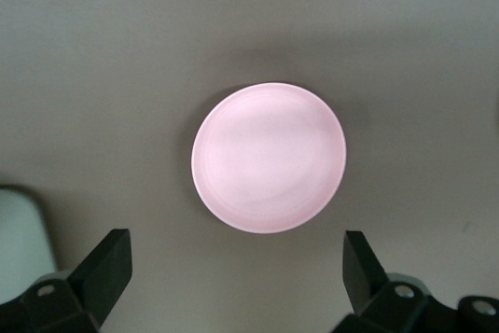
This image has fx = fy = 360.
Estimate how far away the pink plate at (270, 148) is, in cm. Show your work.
Real span: about 20.1 cm
Edges: (192, 158), (345, 158)
Span in the image = 345 - 192 = 153 px
Distance = focal length * real span / span in the image = 360 * 20.1 / 153 = 47.3 cm
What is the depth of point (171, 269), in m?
0.499
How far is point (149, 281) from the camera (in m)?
0.498
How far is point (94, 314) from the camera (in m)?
0.120
